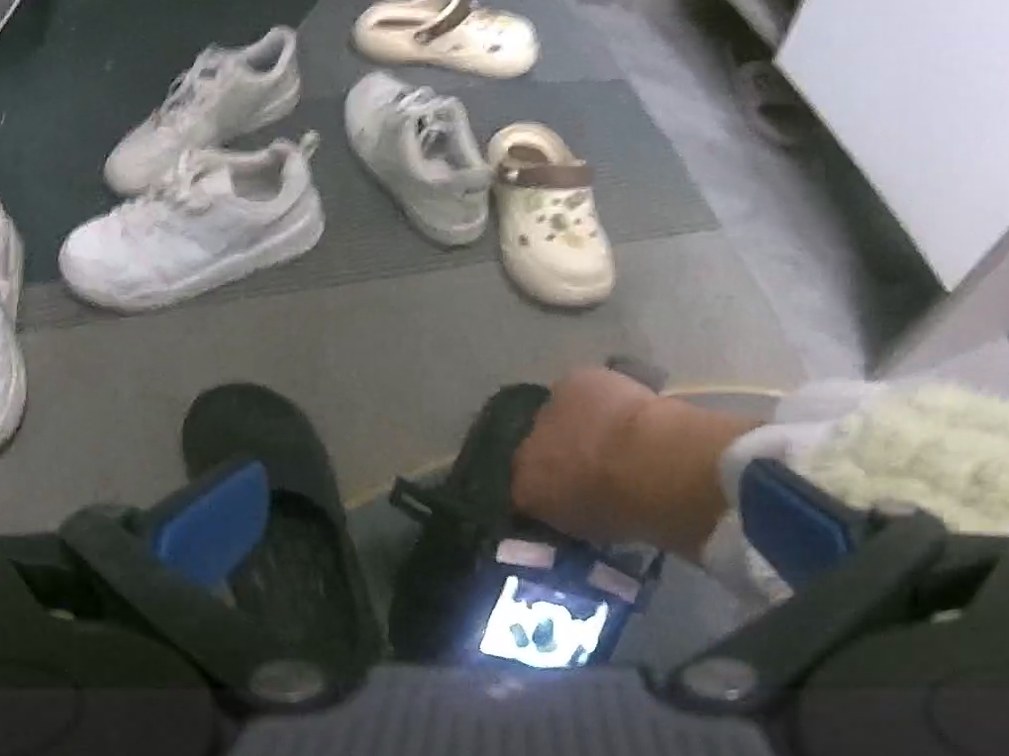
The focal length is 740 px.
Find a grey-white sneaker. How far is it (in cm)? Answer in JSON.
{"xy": [414, 138], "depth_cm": 76.9}
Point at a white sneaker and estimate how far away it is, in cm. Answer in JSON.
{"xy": [232, 93], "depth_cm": 77.9}
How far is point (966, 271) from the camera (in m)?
0.672
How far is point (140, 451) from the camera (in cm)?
60.1
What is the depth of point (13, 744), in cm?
4.4
